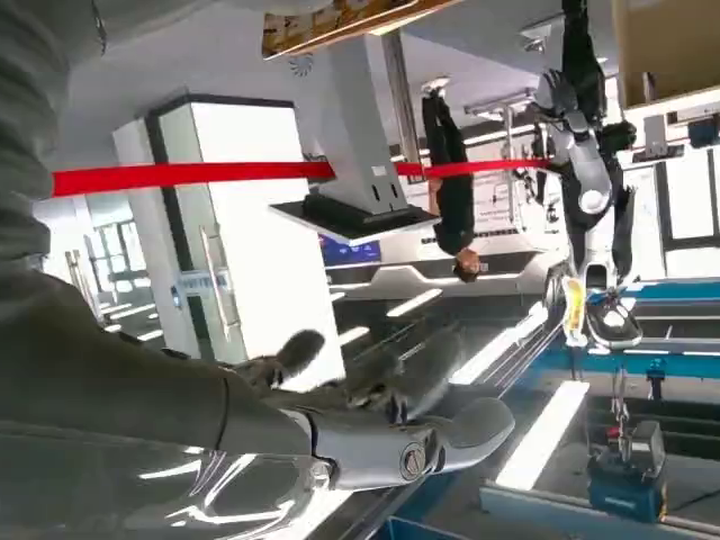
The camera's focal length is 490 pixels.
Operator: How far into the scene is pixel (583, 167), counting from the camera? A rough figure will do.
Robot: 166 cm.
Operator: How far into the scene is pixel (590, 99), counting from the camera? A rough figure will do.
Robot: 175 cm.
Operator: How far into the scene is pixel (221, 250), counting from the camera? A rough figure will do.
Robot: 333 cm.
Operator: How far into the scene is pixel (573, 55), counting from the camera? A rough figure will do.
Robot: 179 cm.
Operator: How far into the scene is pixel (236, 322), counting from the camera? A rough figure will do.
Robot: 339 cm.
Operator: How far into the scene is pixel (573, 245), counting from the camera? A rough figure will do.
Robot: 181 cm.
